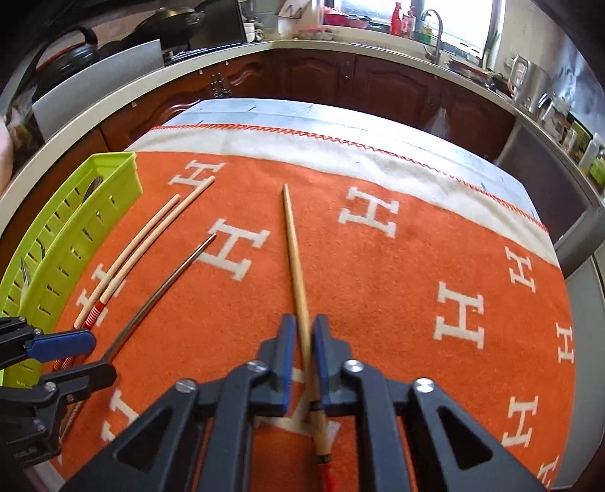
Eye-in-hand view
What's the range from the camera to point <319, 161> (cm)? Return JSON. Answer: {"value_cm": 21.7}
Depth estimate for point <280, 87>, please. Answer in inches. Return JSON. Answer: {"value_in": 32.5}
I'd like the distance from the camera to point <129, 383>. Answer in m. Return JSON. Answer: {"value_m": 0.099}
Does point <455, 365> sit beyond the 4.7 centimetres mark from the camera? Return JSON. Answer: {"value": true}
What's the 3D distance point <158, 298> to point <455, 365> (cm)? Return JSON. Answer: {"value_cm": 20.0}
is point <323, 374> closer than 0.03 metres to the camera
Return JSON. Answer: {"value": false}
